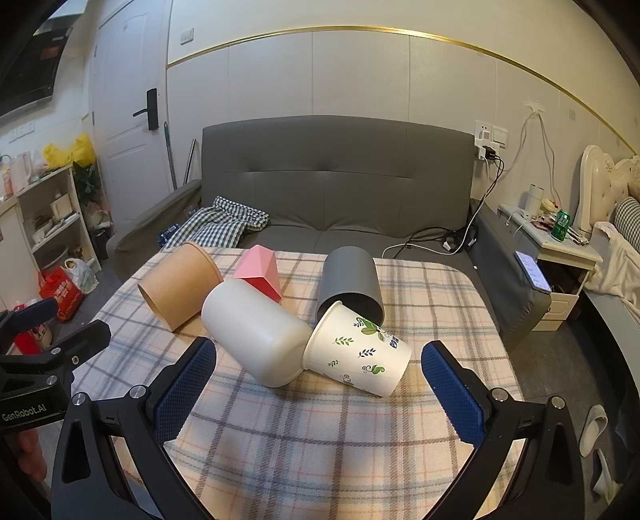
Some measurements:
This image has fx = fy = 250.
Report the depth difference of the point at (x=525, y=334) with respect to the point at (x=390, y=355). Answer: about 29 cm
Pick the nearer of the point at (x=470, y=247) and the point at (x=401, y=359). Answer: the point at (x=401, y=359)
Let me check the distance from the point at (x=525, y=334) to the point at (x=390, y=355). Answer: about 59 cm
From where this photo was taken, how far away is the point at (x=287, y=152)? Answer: about 88 cm
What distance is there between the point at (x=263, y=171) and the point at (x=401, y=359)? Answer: about 93 cm
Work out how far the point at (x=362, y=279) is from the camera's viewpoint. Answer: about 25 cm
